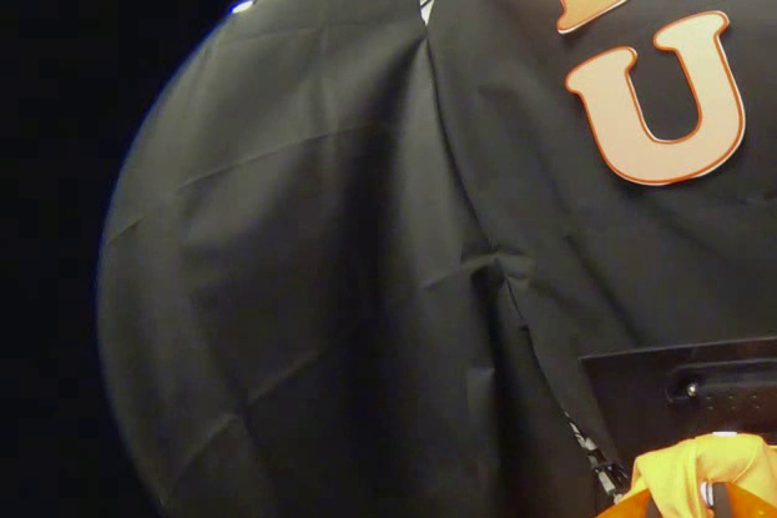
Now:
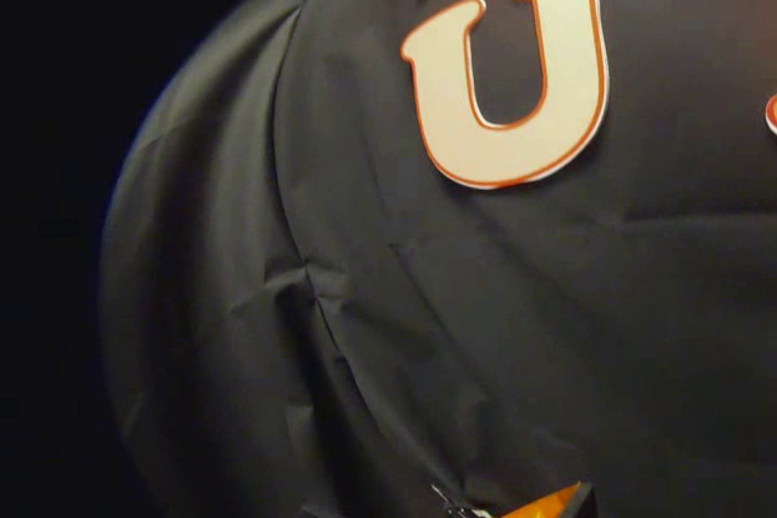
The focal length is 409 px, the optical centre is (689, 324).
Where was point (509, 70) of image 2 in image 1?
[667, 101]
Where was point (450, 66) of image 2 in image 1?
[618, 98]
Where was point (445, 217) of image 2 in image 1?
[620, 211]
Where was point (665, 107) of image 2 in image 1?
out of view
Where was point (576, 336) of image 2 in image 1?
[732, 288]
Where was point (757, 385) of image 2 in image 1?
out of view
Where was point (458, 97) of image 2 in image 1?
[630, 121]
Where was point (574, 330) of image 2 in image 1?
[730, 283]
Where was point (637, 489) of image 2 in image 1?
hidden
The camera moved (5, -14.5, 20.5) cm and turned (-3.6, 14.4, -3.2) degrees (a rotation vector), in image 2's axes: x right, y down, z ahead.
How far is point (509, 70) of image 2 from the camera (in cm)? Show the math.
Same point in image 1: (667, 101)
Lens distortion: too large to triangulate
Depth ~ 37.5 cm
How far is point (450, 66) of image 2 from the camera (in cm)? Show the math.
Same point in image 1: (618, 98)
Lens distortion: too large to triangulate
Depth ~ 37.9 cm
